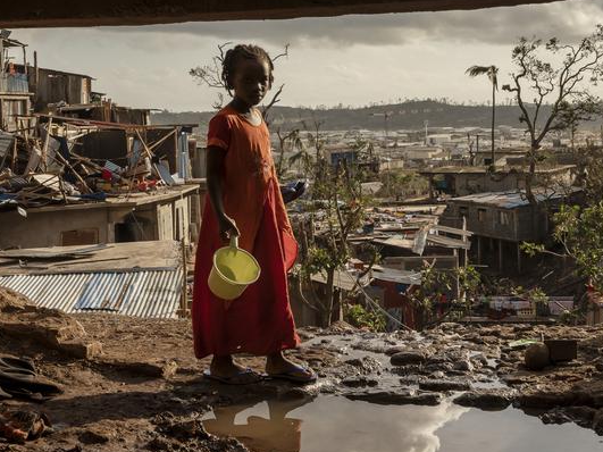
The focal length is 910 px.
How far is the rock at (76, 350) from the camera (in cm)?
494.1
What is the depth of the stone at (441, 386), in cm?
462.9
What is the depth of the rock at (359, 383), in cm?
472.3
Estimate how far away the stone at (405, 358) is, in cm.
510.9
